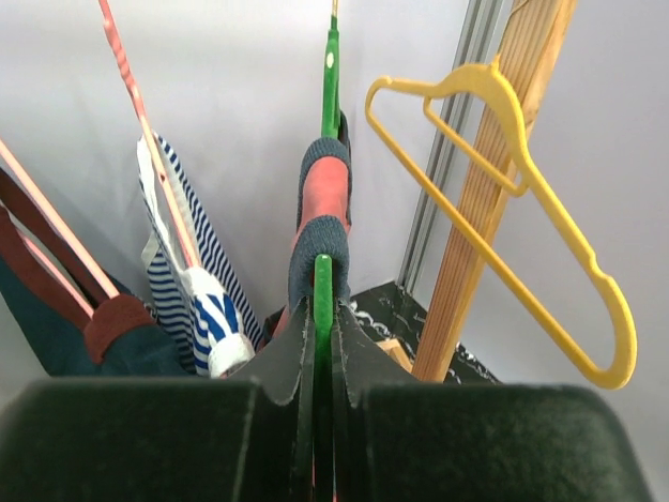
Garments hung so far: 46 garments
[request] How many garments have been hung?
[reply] 46 garments
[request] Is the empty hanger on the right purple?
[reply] No, the empty hanger on the right is yellow.
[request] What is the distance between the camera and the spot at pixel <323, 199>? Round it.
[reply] 0.16m.
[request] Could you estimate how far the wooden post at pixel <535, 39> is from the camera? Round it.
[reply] 0.30m.
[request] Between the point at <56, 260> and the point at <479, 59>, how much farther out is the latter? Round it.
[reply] 0.26m.
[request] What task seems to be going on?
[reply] Handling clothes on hangers
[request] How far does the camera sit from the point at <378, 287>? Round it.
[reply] 0.84m.
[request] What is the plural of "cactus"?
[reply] Cacti or cactuses
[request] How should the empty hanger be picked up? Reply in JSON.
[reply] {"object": "empty hanger", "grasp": "pinch one arm of the frame", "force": "gentle", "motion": "lift its hook clear before pulling away"}
